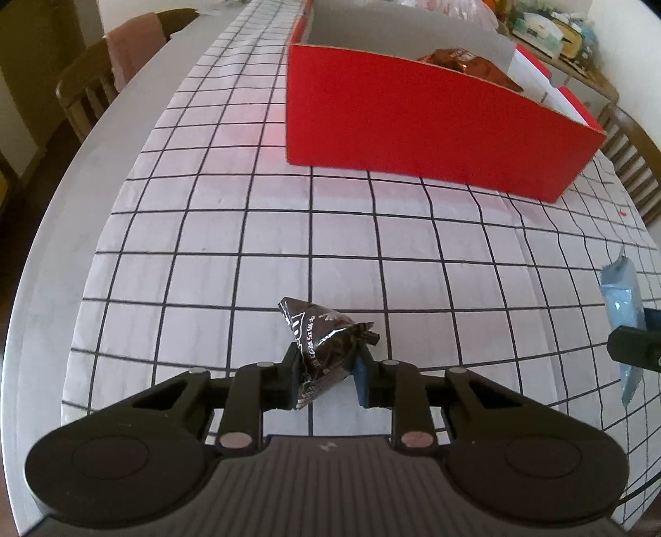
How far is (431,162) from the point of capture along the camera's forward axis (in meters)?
0.231

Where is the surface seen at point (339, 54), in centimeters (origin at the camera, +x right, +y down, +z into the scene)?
(0.7, -13.2, 15.0)

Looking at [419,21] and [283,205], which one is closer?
[283,205]

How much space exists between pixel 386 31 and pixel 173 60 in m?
0.324

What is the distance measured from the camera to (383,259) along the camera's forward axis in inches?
8.20

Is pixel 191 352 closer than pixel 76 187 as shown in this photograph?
Yes

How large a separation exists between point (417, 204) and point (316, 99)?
0.113 m

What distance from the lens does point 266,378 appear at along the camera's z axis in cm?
9.6

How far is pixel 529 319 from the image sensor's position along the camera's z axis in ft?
0.644

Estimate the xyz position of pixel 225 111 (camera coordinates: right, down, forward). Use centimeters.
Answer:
(-10.6, -17.1, 27.8)

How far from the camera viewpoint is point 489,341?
0.186 meters

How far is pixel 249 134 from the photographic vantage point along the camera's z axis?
0.260 meters

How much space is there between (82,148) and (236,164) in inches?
8.45

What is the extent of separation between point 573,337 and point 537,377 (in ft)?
0.196

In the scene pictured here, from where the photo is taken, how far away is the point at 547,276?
21.7 cm

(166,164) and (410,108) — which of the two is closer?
(410,108)

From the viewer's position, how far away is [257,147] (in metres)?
0.252
